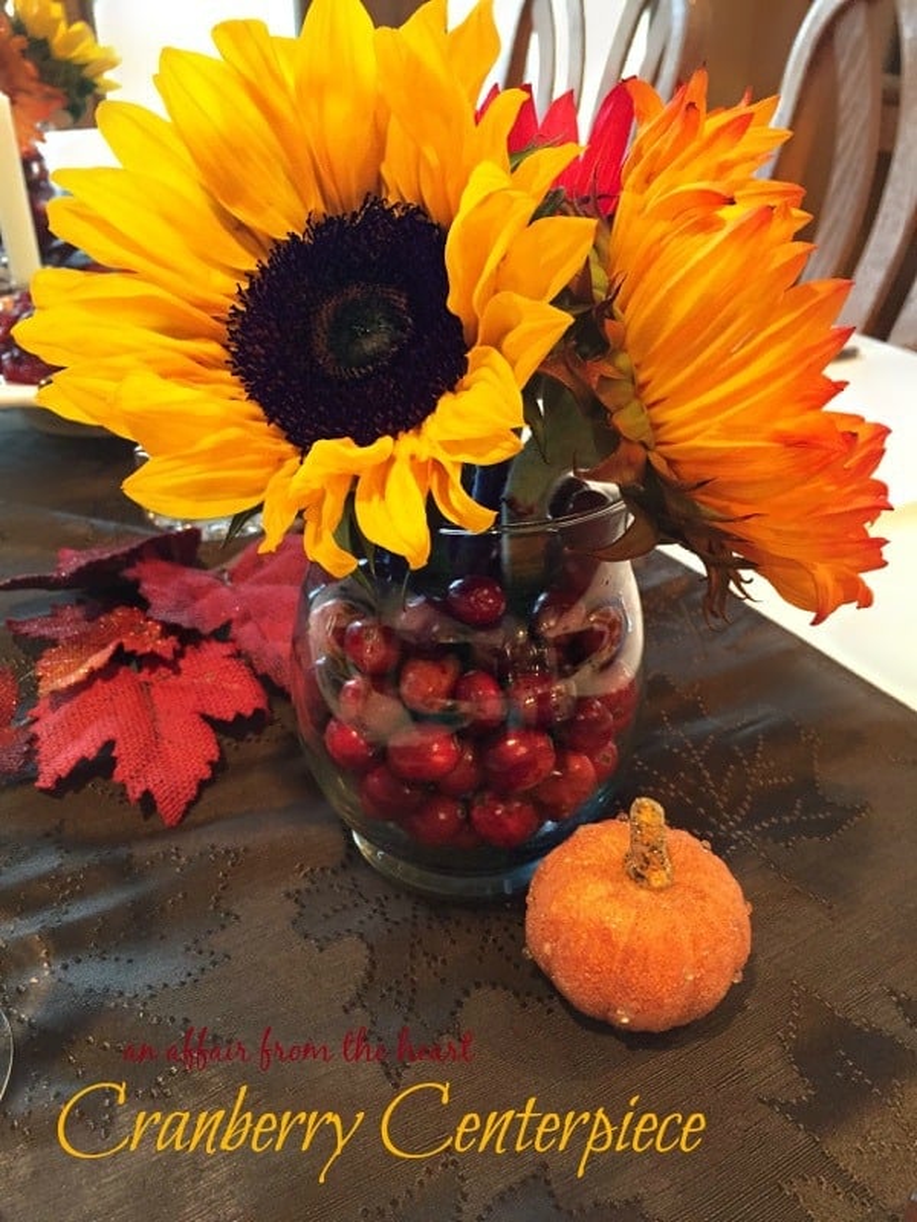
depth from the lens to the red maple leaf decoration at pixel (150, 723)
Its depth is about 56.9 centimeters.
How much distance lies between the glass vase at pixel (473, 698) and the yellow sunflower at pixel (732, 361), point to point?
Somewhere around 13.4 centimeters.
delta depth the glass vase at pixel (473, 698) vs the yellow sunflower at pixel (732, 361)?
About 7.7 centimeters further away.
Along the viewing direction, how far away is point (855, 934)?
Its depth is about 49.7 centimeters.
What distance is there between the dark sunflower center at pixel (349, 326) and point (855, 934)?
It comes to 26.0 centimeters.
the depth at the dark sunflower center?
Its depth is about 40.7 centimeters.
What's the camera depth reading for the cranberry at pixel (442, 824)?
About 47.3 centimeters from the camera.
